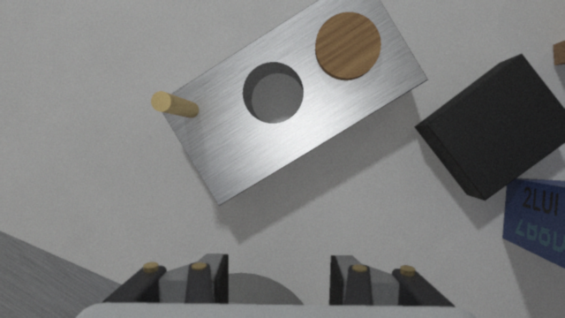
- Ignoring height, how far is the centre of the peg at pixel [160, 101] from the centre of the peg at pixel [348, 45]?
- 93 millimeters
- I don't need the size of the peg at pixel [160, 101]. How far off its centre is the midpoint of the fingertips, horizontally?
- 90 millimeters
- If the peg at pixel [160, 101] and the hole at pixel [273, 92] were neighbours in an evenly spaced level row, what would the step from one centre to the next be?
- 48 millimeters
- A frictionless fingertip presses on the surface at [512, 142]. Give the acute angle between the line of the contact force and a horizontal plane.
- 90°
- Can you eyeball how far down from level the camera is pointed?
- 86°
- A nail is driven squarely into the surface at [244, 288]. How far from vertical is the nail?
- 90°
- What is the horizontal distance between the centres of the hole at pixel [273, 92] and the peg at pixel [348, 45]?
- 47 millimeters
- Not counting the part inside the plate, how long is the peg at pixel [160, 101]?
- 45 millimeters
